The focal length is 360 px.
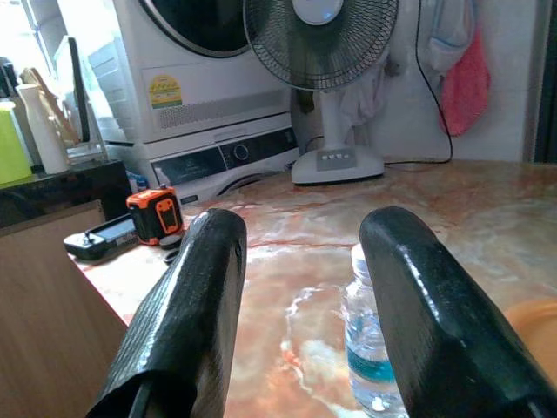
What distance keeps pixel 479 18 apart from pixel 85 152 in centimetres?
113.8

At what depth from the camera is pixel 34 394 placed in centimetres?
99.4

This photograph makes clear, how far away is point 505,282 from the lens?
1.295 feet

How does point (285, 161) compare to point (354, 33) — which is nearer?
point (354, 33)

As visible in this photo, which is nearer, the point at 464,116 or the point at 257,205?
the point at 257,205

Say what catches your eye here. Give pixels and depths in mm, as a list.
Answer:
- fan (322, 53): 798 mm

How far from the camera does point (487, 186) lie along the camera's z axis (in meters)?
0.683

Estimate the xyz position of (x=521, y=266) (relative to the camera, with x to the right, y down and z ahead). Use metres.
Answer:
(0.296, 0.072, 0.420)

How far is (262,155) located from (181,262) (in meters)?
1.151

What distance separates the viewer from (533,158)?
2.992 ft

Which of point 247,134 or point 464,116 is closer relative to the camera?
point 464,116

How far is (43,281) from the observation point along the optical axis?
0.968m

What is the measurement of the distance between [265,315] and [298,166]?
55.3cm

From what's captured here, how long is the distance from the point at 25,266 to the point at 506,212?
3.724 feet

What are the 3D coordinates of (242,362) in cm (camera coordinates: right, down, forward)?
(-3.7, 15.4, 34.3)

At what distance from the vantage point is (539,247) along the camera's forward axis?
1.479 feet

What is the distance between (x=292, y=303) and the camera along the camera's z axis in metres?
0.422

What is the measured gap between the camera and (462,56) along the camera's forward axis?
852mm
